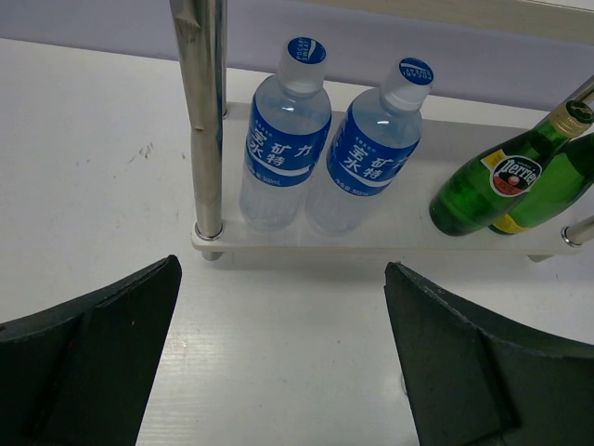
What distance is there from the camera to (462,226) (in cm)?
41.0

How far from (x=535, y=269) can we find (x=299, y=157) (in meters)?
0.432

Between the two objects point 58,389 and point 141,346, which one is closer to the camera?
point 58,389

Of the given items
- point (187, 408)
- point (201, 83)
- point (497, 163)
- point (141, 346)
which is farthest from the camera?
point (187, 408)

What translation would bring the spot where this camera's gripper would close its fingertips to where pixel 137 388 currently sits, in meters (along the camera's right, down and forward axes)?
(-0.043, 0.033, -0.037)

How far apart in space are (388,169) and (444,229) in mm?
182

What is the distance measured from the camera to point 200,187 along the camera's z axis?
294 mm

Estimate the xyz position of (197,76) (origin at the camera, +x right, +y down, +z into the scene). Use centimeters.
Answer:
(-5.2, -7.9, 19.1)

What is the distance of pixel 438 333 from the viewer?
3.75 inches

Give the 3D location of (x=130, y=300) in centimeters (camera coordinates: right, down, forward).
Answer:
(-4.8, 2.2, 10.5)

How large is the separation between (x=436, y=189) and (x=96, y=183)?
16.96 inches

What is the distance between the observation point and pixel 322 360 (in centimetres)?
41.1

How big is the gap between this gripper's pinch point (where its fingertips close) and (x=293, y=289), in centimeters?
29.7

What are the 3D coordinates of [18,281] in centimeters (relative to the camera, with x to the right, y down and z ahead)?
(-30.0, 6.0, 38.9)

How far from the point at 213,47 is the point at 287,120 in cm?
8.2

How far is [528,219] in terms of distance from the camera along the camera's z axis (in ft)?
1.325

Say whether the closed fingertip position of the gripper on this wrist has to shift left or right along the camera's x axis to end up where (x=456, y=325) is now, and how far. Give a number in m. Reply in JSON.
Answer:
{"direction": "right", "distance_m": 0.044}

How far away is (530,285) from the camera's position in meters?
0.503

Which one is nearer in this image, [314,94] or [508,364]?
[508,364]

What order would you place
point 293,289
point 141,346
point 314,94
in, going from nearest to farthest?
point 141,346
point 314,94
point 293,289

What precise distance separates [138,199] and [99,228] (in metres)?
0.057

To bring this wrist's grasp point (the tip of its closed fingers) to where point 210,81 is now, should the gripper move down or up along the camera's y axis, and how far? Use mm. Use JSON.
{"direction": "up", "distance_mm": 96}

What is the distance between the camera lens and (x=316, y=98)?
252 millimetres

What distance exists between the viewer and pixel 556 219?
477 mm

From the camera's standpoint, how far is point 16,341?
65mm

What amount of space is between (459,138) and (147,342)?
50.6cm

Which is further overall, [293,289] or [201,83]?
[293,289]
